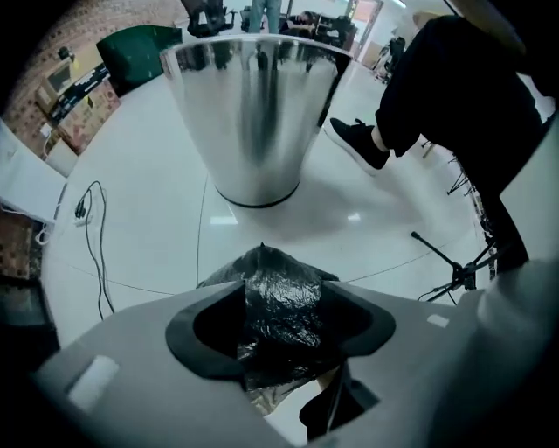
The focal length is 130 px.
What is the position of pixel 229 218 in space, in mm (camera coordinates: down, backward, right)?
(-3, -318, -130)

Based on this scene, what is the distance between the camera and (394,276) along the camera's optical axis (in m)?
0.321

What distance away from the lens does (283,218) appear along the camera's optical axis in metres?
0.336

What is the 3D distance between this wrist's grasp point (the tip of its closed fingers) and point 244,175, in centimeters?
19.6

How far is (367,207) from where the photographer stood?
15.06 inches

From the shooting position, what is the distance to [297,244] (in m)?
0.319

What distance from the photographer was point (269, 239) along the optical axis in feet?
1.033

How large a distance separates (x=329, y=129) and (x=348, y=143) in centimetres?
10.0

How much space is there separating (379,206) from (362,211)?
3.49 inches

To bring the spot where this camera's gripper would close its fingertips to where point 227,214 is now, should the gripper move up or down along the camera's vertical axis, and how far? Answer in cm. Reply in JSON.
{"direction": "up", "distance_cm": 6.6}

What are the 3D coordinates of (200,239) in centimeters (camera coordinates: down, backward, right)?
(4.8, -29.2, -19.7)

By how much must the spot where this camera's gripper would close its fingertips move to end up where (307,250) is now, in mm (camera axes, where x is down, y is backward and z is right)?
(23, -208, 58)

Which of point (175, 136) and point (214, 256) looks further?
point (175, 136)

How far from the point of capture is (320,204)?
0.364m

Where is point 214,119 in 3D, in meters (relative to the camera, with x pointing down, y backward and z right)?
(-0.127, -0.132, -0.084)

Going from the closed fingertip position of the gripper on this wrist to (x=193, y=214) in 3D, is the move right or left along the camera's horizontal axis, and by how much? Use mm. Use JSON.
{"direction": "left", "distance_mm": 237}

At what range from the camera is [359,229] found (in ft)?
1.162

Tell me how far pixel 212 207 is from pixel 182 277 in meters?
0.191

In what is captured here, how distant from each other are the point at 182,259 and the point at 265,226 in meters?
0.223

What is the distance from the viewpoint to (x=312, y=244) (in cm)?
32.4

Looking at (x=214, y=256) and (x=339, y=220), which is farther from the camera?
(x=339, y=220)

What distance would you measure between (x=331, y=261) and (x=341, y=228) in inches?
3.77

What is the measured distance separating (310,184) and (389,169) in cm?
42.5

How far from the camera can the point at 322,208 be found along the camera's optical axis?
0.360m
